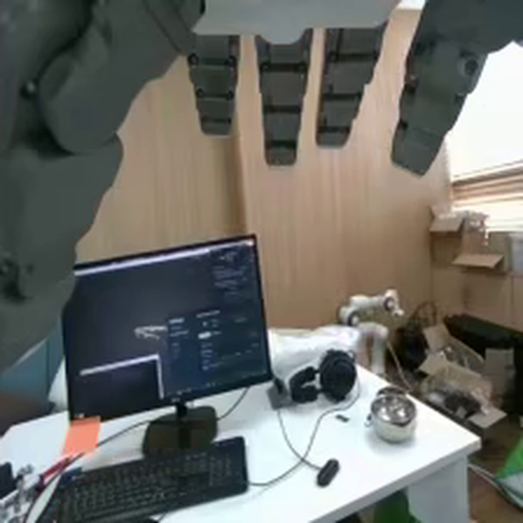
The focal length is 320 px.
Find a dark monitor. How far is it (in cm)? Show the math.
Pixel: (150, 330)
Opposite edges: (66, 346), (262, 313)
Span in pixels = √((262 - 66)² + (346 - 313)²) = 199 px
Actual span ≈ 52.7 cm
Depth = focal length · actual span / span in pixels = 320 · 52.7 / 199 = 84.7 cm
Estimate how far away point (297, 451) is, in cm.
77.2
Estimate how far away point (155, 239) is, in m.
2.47
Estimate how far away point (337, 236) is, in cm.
272.1
